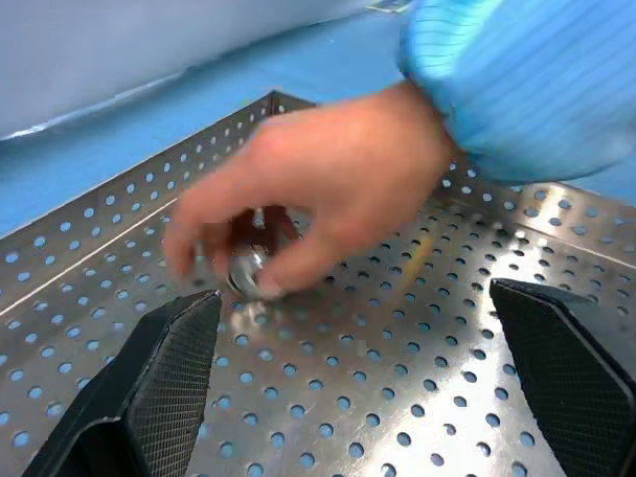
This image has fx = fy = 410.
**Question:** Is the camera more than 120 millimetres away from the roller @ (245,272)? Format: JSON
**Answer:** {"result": true}

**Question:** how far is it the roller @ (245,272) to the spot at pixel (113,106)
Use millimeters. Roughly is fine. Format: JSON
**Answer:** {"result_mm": 283}

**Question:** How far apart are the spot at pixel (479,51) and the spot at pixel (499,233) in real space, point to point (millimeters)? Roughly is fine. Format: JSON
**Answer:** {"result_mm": 163}

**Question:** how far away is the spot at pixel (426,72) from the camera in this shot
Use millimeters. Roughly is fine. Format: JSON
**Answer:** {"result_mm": 146}

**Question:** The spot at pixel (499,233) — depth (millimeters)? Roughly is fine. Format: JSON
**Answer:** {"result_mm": 274}

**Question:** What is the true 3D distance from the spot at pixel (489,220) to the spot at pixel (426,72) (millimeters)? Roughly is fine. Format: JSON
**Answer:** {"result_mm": 163}

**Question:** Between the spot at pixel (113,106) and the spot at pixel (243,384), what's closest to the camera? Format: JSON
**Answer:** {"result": "spot at pixel (243,384)"}

